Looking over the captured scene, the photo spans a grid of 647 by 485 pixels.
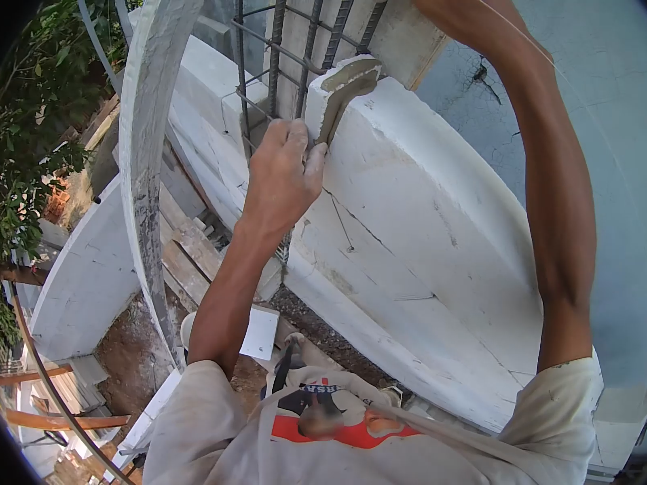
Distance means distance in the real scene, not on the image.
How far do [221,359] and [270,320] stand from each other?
0.959m

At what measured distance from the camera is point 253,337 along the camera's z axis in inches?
47.25

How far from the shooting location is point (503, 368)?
0.405m

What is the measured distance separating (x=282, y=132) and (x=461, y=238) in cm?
24.5

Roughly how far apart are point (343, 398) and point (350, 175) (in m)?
0.328

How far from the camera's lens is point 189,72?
456mm

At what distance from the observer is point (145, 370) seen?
270.2 cm

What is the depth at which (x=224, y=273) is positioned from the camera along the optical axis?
0.930 feet

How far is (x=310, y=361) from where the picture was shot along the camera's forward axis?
4.376 feet

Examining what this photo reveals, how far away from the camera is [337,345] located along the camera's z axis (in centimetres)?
305.4

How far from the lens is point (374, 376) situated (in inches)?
116.98

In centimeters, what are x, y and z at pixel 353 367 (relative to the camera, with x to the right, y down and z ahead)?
(36.0, 161.1, 291.6)

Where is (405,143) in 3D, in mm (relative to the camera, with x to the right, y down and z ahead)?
(85, -104, 236)

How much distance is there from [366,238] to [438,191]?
0.711 feet

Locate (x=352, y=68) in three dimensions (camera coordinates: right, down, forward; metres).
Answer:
(0.026, -0.179, 0.210)

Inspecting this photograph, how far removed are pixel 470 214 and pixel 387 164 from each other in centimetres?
10.8

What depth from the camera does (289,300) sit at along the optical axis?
10.148 ft

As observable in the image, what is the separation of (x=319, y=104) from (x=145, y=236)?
0.815ft
